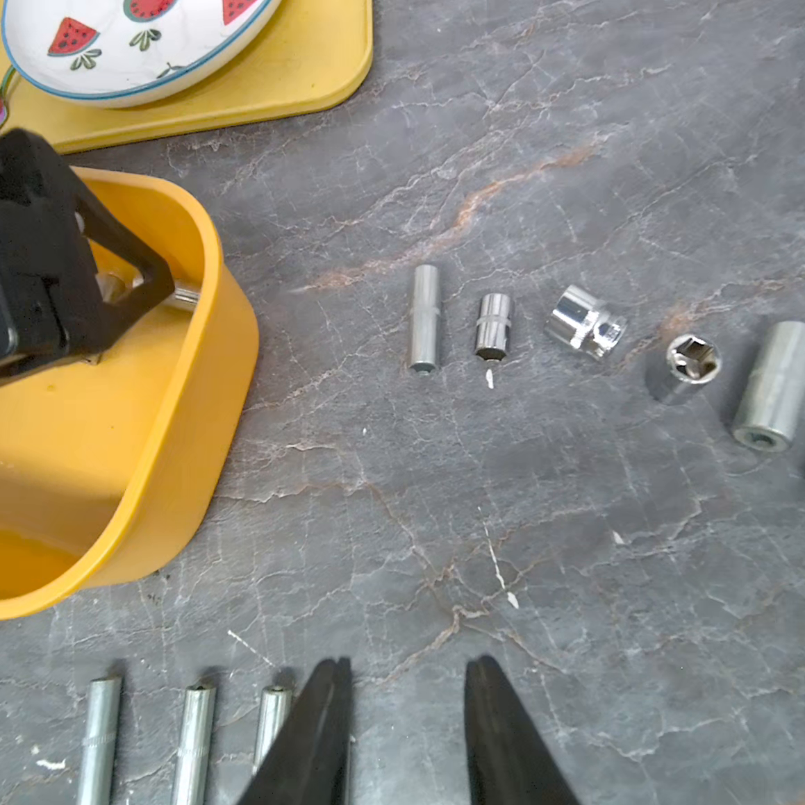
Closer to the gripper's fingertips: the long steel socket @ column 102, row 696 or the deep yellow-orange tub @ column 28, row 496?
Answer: the long steel socket
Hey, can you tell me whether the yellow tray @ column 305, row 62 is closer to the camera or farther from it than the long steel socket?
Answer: farther
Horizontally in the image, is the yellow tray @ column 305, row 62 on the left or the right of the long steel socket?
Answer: right
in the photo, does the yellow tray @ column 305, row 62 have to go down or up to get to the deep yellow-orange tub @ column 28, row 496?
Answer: down
